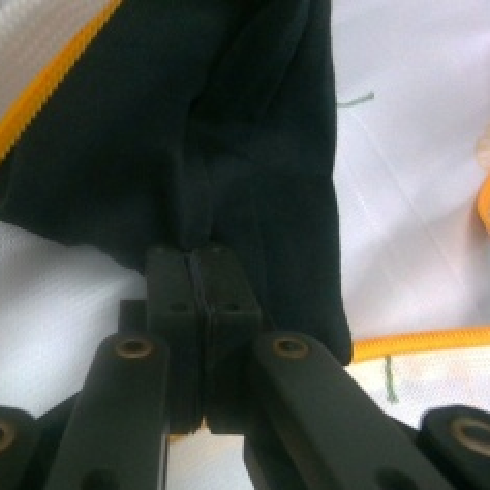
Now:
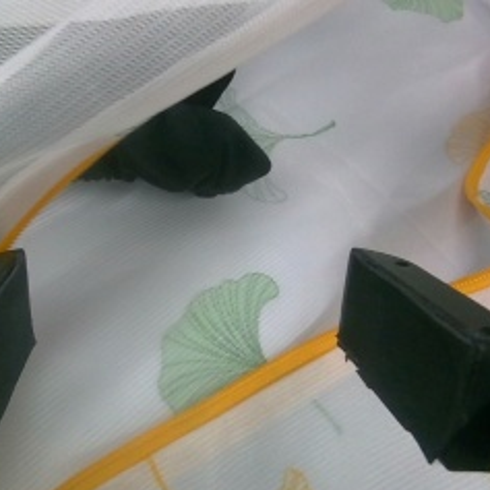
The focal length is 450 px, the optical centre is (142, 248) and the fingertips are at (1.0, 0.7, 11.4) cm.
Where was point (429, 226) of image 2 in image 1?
[444, 241]
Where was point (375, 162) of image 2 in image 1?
[404, 152]
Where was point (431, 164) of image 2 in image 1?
[457, 166]
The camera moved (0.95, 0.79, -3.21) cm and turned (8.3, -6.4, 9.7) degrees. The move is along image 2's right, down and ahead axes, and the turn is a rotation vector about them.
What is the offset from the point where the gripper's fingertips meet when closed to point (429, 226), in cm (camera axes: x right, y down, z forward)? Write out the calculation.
Match in image 1: (444, 241)
Lens distortion: small
Corrected for the turn = (444, 241) rotated by (-8.3, 6.4, -9.7) degrees = (522, 248)
Parallax in x = 522 − 429 = 93 px
Pixels from centre = 522 − 142 = 380 px
Depth = (focal length × move right − pixels from centre × move ahead) ÷ parallax = (450 × 0.95 − 380 × (-3.21)) ÷ 93 = (427.5 − (-1219.8)) ÷ 93 = 1647.3 ÷ 93 = 17.7 cm
Right of the camera = (x − centre x) × depth ÷ focal length = (429 − 142) × 17.7 ÷ 450 = 11.3 cm
Down from the camera = (y − centre y) × depth ÷ focal length = (226 − 248) × 17.7 ÷ 450 = -0.9 cm
Offset = (right, down, depth) − fingertips = (11.3, -0.9, 17.7) − (1.0, 0.7, 11.4) = (10.3, -1.6, 6.3) cm
Between the fingers? no
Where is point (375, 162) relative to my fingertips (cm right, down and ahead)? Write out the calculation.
Match in image 1: (404, 152)
Lens distortion: small
Corrected for the turn = (404, 152) rotated by (-8.3, 6.4, -9.7) degrees = (451, 165)
Parallax in x = 451 − 375 = 76 px
Pixels from centre = 451 − 142 = 309 px
Depth = (focal length × move right − pixels from centre × move ahead) ÷ parallax = (450 × 0.95 − 309 × (-3.21)) ÷ 76 = (427.5 − (-991.89)) ÷ 76 = 1419.39 ÷ 76 = 18.7 cm
Right of the camera = (x − centre x) × depth ÷ focal length = (375 − 142) × 18.7 ÷ 450 = 9.7 cm
Down from the camera = (y − centre y) × depth ÷ focal length = (162 − 248) × 18.7 ÷ 450 = -3.6 cm
Offset = (right, down, depth) − fingertips = (9.7, -3.6, 18.7) − (1.0, 0.7, 11.4) = (8.7, -4.3, 7.3) cm
Between the fingers? no
